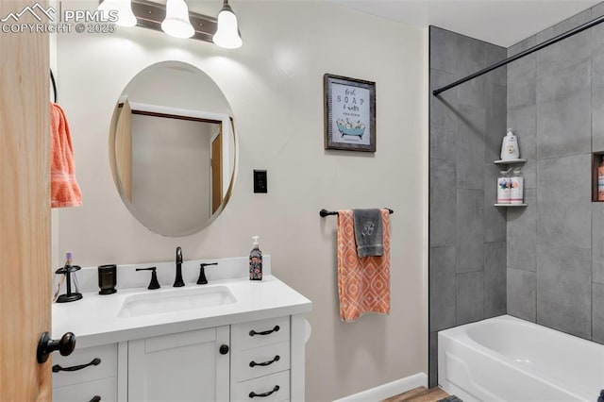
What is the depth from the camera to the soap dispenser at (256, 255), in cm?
164.4
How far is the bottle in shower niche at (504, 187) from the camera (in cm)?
247.1
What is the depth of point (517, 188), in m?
2.43
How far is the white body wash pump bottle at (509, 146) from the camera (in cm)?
247.1
